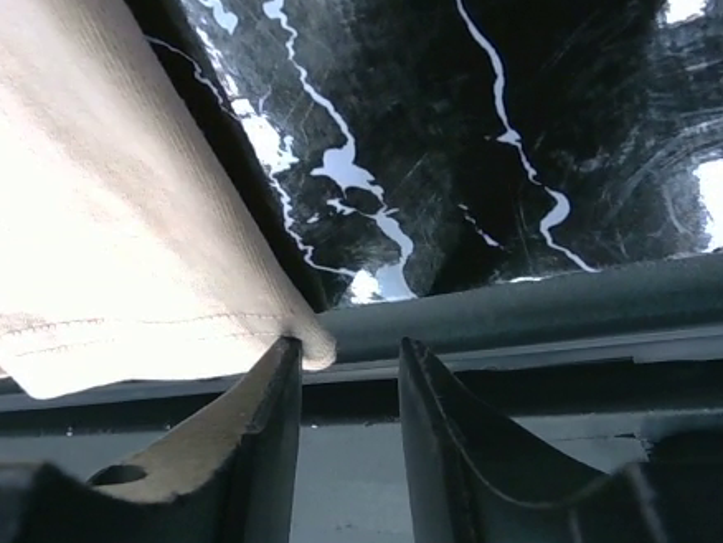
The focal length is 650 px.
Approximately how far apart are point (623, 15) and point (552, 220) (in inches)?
1.43

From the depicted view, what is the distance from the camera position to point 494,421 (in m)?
0.096

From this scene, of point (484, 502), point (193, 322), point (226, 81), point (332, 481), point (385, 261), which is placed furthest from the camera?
point (332, 481)

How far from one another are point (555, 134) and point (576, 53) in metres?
0.013

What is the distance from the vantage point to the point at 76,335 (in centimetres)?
16.4

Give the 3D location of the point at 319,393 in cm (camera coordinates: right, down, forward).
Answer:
(-1.2, 3.5, 18.3)

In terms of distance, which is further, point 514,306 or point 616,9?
point 514,306

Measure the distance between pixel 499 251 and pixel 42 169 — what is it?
0.292ft

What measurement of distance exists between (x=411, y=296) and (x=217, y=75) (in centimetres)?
5.7

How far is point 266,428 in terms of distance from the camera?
94 millimetres

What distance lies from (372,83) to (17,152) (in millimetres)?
73

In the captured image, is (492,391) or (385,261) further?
(492,391)

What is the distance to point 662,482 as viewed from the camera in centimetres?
3.4

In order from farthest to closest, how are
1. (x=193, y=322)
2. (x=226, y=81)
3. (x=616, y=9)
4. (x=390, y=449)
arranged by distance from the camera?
(x=390, y=449), (x=193, y=322), (x=226, y=81), (x=616, y=9)

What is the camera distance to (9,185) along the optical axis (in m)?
0.131

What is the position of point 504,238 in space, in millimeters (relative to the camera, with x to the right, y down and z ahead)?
(25, -6, 115)

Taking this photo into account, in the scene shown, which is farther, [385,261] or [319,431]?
[319,431]

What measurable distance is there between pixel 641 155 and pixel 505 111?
0.070 ft

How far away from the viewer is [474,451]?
8.5cm

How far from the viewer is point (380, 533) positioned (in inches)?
8.73

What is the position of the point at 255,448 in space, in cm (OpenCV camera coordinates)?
(-1.4, 2.4, 8.6)

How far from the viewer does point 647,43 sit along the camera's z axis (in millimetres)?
84

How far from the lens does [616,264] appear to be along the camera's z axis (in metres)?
0.113
